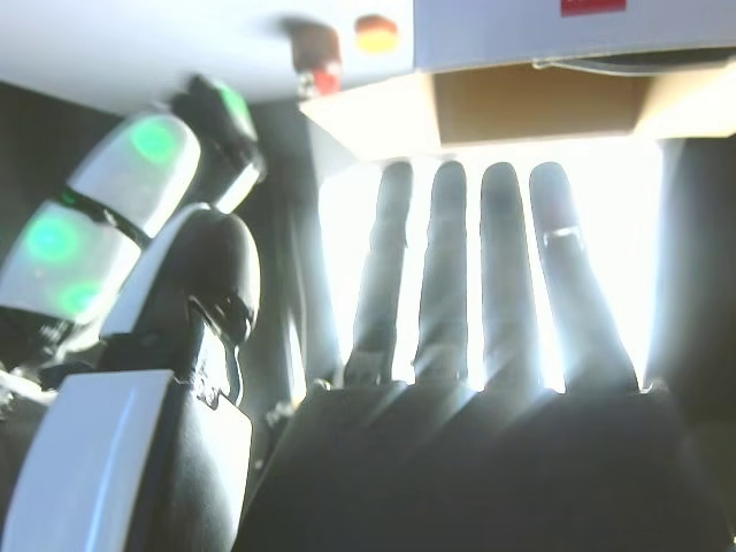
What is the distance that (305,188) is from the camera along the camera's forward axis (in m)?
0.76

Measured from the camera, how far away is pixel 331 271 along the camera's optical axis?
0.75 m

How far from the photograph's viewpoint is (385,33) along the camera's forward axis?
424 millimetres

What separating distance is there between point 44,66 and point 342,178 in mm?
485

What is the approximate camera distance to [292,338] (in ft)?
2.40

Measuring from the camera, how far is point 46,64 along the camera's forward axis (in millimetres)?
481

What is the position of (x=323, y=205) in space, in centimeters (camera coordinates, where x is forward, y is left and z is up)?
(75.6, 14.1, 15.4)

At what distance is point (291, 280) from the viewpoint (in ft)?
2.43

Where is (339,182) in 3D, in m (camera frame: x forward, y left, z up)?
(0.754, 0.108, 0.201)

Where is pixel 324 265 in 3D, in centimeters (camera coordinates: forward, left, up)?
(74.8, 13.7, 2.9)

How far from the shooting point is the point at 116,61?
0.49 meters

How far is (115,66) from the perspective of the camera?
0.50m

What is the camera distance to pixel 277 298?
0.74m
